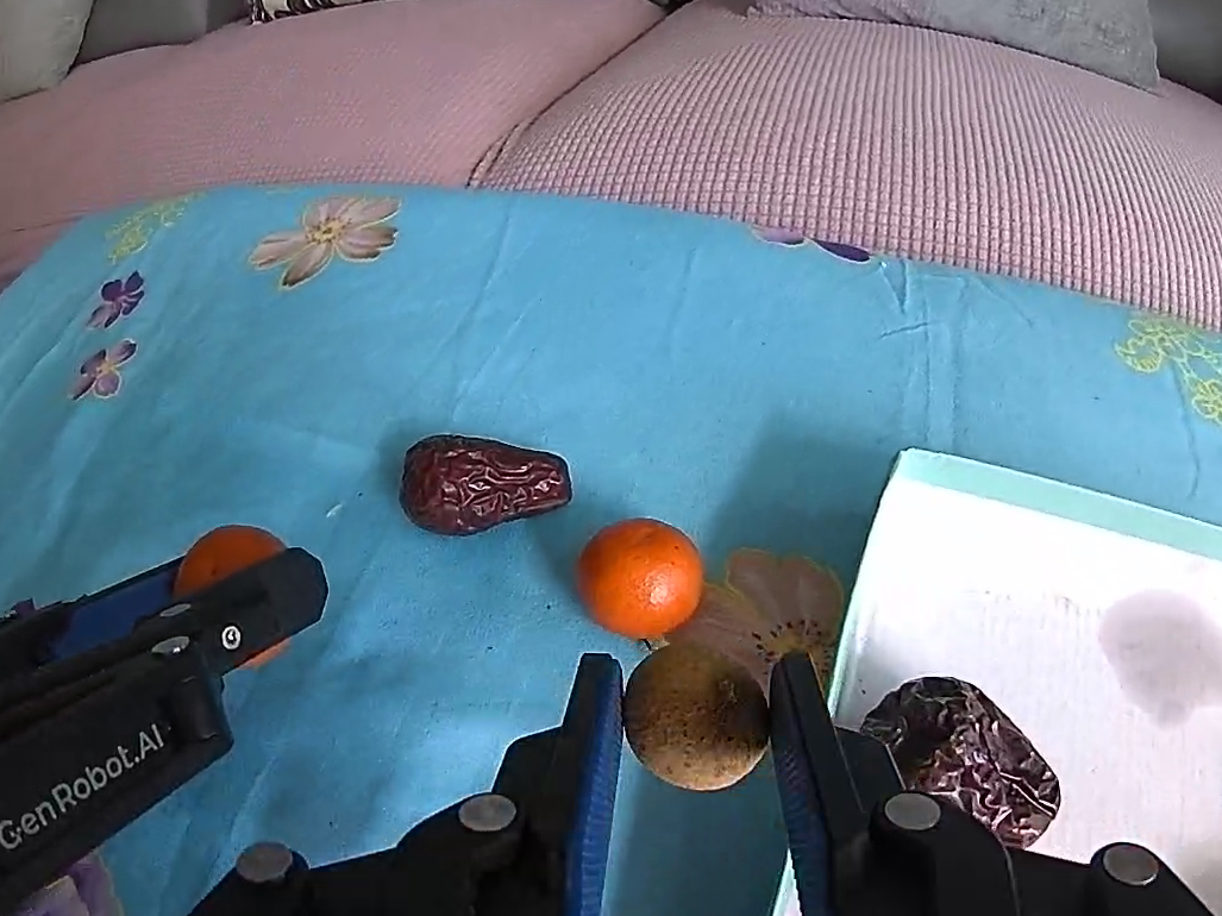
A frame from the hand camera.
Rotating the picture 90 degrees counterclockwise, which would sit farther right, the dark date at <456, 483> or the small brown fruit at <694, 703>?
=> The small brown fruit.
Pulled directly away from the camera, would the small brown fruit at <694, 703> lead the way ahead of the dark date at <456, 483>?
=> No.
If x increases rightward in the image, is the image x of the dark date at <456, 483> minus the image x of the small brown fruit at <694, 703> positive or negative?
=> Negative.
If you ran a tape measure from the lens to each object, which of the dark date at <456, 483> or the small brown fruit at <694, 703> would give the smaller reading?
=> The small brown fruit.
Working leftmost-first in the camera view, which should be grasped before the other, the dark date at <456, 483> or the small brown fruit at <694, 703>?
=> The dark date.
